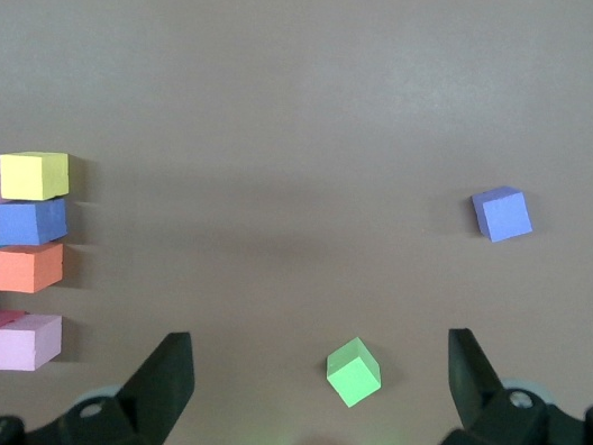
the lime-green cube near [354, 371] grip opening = 3.0 inches
